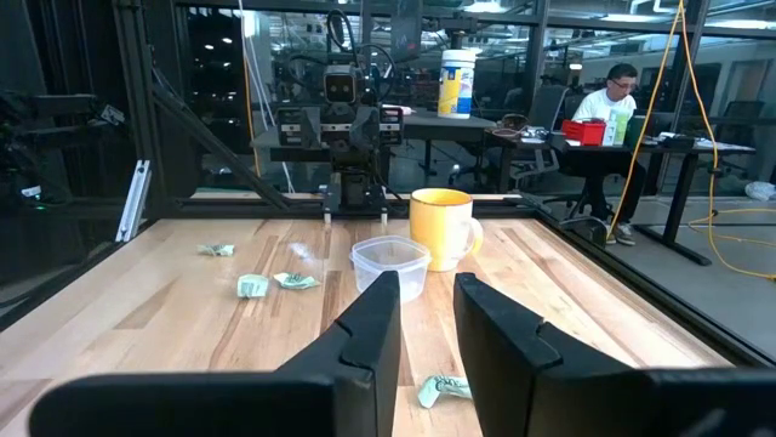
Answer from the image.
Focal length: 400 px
Distance and direction, both horizontal and vertical, from the gripper's aim to the green-and-white packet at pixel (x=440, y=384)?
Options: right by 30 millimetres and down by 195 millimetres | right by 30 millimetres and up by 195 millimetres | left by 30 millimetres and up by 195 millimetres | left by 30 millimetres and down by 195 millimetres
right by 30 millimetres and down by 195 millimetres
What lateral offset separates the yellow mug from the gripper's fingertips?
Options: left by 55 millimetres | right by 55 millimetres
right by 55 millimetres
